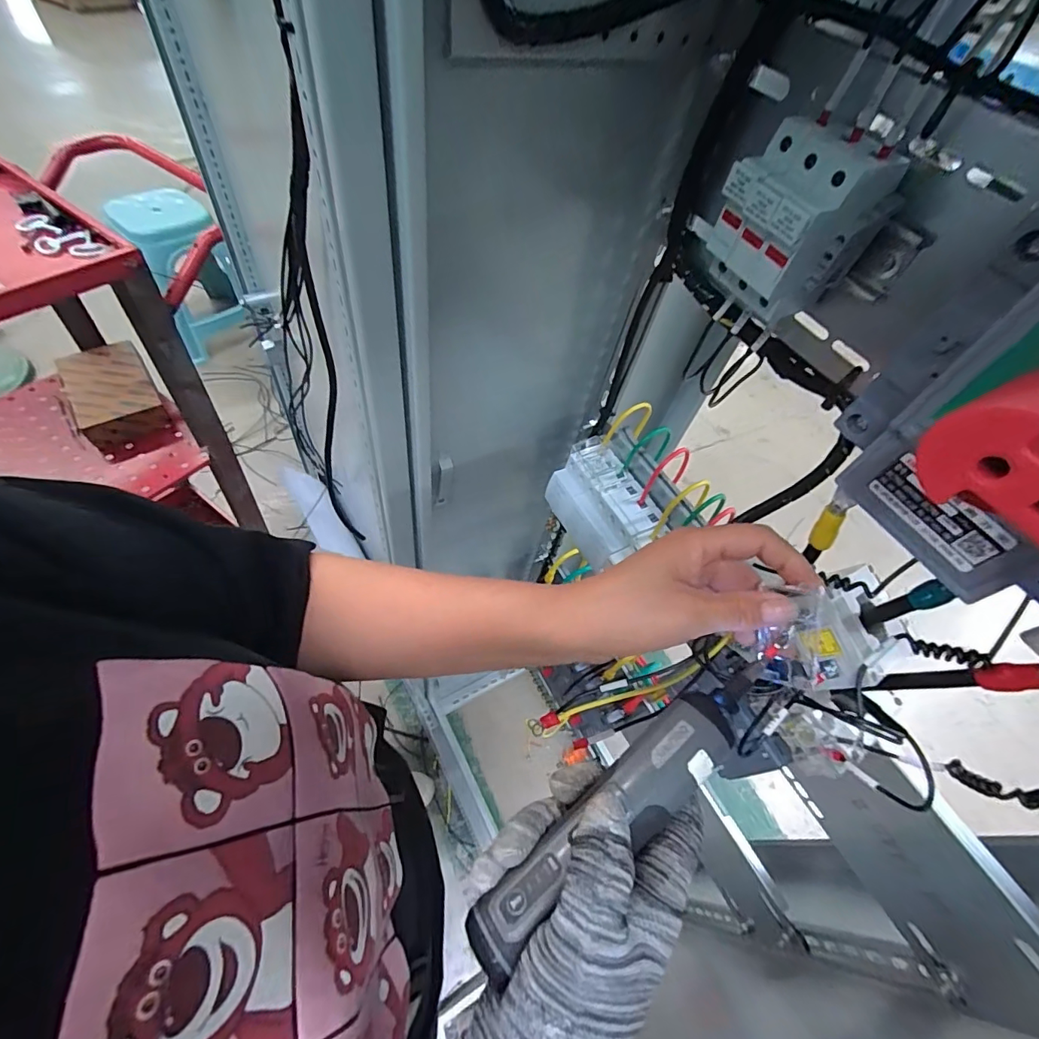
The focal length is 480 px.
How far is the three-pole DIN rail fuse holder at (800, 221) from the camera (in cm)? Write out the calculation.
Edges: (877, 142), (740, 308)
Real size ≈ 11.5 cm
Apparent size = √((877 - 740)² + (308 - 142)²) = 215 px
Depth = focal length · real size / apparent size = 480 · 11.5 / 215 = 25.7 cm
